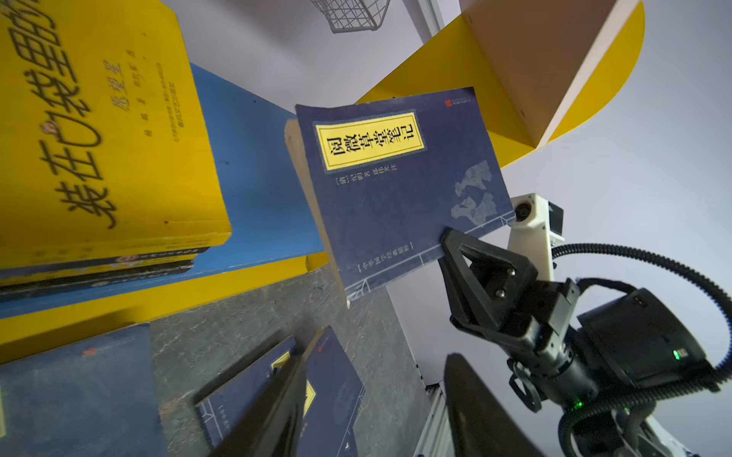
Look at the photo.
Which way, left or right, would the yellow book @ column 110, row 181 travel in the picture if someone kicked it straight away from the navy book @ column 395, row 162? left
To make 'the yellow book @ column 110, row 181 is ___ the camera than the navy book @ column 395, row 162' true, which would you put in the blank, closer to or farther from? closer to
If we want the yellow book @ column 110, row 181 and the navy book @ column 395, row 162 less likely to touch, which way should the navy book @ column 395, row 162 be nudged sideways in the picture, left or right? right
